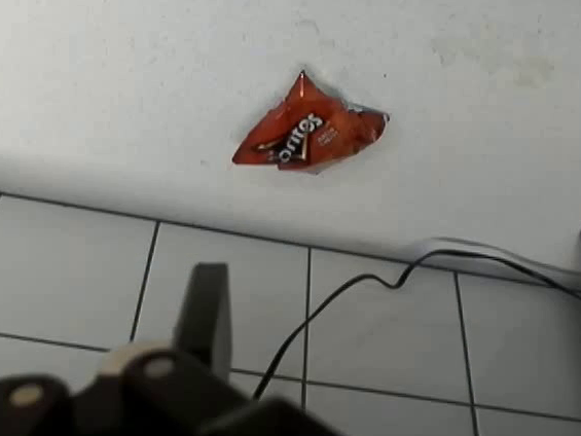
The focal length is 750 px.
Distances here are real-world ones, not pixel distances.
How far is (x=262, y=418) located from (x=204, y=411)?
0.037 feet

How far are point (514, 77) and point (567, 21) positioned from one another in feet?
0.255

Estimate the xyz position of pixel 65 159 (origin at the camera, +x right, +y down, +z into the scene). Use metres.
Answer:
(-0.271, -0.070, 0.903)

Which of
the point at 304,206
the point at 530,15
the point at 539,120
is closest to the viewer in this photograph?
the point at 530,15

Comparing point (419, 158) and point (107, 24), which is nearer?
point (107, 24)

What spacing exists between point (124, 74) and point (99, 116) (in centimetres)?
7.2

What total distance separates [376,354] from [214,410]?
82.9cm

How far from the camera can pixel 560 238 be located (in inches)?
38.03

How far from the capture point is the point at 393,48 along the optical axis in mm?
764

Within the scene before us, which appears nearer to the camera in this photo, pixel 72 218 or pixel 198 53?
pixel 198 53

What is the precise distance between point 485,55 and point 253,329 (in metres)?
0.408

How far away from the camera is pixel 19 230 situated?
924 mm

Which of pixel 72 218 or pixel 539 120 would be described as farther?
pixel 72 218

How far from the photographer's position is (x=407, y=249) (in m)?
0.997

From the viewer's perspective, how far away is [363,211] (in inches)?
37.26

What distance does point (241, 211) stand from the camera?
3.140 feet

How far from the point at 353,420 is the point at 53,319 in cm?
35.6

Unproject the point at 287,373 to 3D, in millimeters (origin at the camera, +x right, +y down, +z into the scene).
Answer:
(-4, 179, 868)

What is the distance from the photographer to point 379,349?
0.917 meters

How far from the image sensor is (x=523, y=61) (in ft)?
2.524

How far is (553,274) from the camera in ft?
3.341

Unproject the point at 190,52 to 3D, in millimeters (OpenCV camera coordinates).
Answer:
(-104, -173, 780)

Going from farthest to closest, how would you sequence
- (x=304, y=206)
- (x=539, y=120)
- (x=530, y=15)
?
(x=304, y=206) > (x=539, y=120) > (x=530, y=15)
